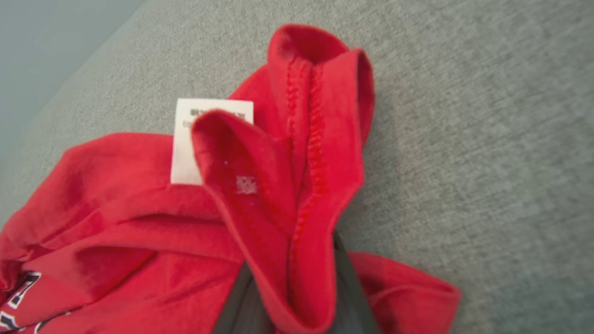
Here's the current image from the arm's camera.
Query: Which is the closer of the two, the red garment at pixel (x=143, y=266) or pixel (x=477, y=225)?
A. pixel (x=477, y=225)
B. the red garment at pixel (x=143, y=266)
Result: A. pixel (x=477, y=225)
Query: Which is the closer of the two, pixel (x=368, y=200) or pixel (x=471, y=333)?
A. pixel (x=368, y=200)
B. pixel (x=471, y=333)
Result: B. pixel (x=471, y=333)
Query: Which is the closer of the two, pixel (x=105, y=331) or pixel (x=582, y=34)?
A. pixel (x=105, y=331)
B. pixel (x=582, y=34)
Result: B. pixel (x=582, y=34)
